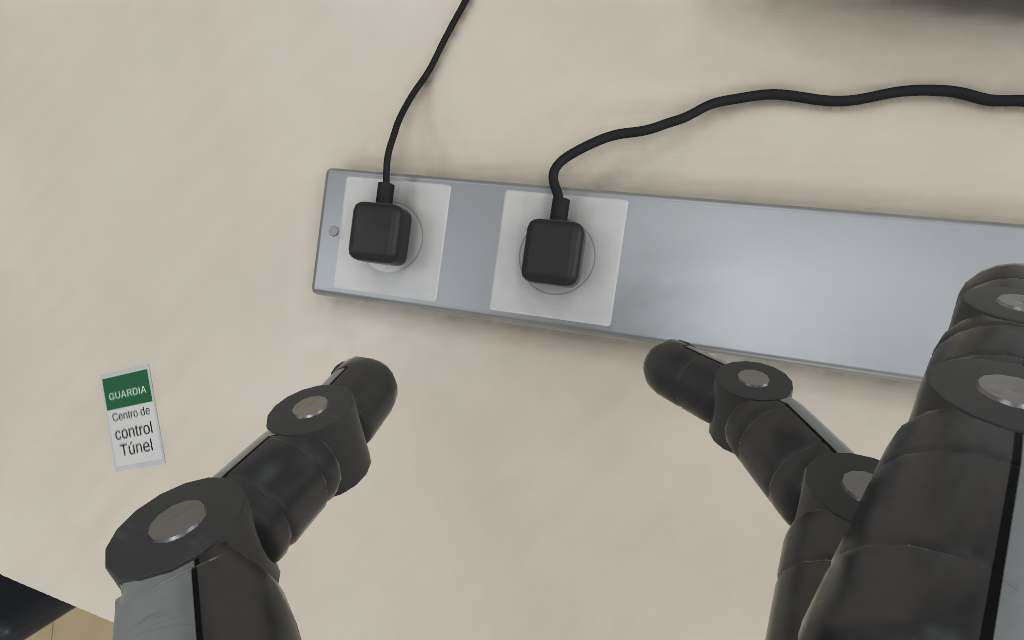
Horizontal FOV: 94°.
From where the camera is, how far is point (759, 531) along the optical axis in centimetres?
30.7

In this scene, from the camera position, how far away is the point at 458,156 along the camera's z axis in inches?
13.84

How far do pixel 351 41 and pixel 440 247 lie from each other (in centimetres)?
18.4

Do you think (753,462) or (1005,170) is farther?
(1005,170)

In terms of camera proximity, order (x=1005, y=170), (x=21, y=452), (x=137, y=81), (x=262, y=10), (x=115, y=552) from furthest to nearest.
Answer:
(x=21, y=452) > (x=137, y=81) > (x=262, y=10) > (x=1005, y=170) > (x=115, y=552)

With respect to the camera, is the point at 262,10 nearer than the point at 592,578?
No

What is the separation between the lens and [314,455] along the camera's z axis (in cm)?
10.2

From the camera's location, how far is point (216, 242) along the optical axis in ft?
1.30

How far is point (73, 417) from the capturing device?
0.43 meters

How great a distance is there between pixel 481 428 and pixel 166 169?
347 mm

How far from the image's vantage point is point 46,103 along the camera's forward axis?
43.8 cm

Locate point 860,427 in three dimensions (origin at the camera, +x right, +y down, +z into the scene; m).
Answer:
(0.214, 0.066, 0.295)

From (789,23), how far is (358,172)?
11.84 inches

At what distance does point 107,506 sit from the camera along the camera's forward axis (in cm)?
42.3

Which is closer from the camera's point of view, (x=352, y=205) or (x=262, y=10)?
(x=352, y=205)

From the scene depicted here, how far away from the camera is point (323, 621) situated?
376 mm

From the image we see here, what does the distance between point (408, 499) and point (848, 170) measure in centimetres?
37.0

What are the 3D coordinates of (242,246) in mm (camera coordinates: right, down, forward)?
(-220, -60, 392)

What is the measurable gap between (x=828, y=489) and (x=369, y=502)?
13.73 inches

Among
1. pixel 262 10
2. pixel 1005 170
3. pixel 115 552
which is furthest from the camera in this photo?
pixel 262 10

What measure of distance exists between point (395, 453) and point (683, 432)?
20.8cm

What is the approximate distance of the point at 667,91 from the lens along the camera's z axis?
32.0cm

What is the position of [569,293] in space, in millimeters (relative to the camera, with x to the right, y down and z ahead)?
(38, -17, 313)
